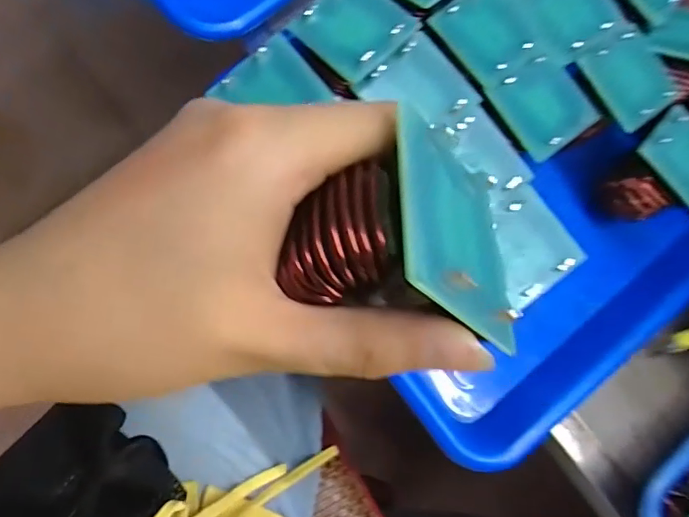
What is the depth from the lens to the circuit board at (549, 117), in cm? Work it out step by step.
Edges: (515, 71), (569, 144)
Physical size across the line of sight ≈ 4.6 cm
Size in the image = √((569 - 515)² + (144 - 71)²) = 91 px
Focal length ≈ 500 px
Depth = focal length × physical size / size in the image = 500 × 4.6 / 91 = 25.3 cm
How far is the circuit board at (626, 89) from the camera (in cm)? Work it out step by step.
Edges: (603, 42), (655, 117)
Physical size across the line of sight ≈ 4.8 cm
Size in the image = √((655 - 603)² + (117 - 42)²) = 91 px
Depth = focal length × physical size / size in the image = 500 × 4.8 / 91 = 26.4 cm
